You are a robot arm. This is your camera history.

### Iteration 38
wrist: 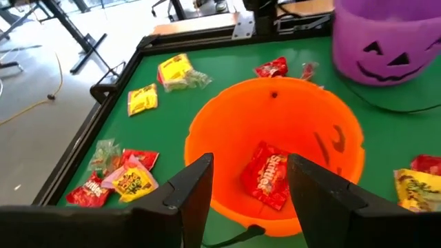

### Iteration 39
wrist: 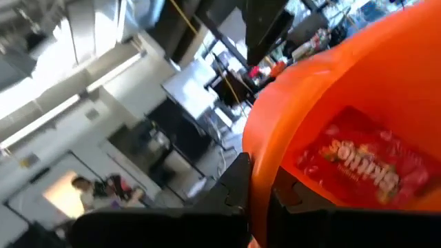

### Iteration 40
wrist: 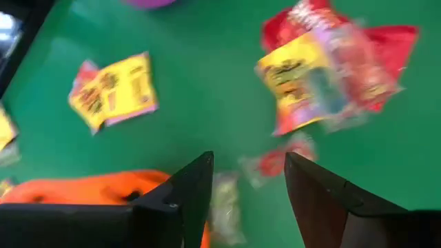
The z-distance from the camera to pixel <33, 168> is 0.384 meters.
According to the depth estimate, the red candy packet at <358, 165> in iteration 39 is 0.154 meters from the camera.
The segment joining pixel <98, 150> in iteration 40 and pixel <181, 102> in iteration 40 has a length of 0.156 meters.
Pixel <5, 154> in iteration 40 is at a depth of 0.407 meters.
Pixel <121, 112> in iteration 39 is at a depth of 3.705 meters.
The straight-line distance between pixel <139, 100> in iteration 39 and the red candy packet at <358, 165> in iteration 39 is 3.985 meters.
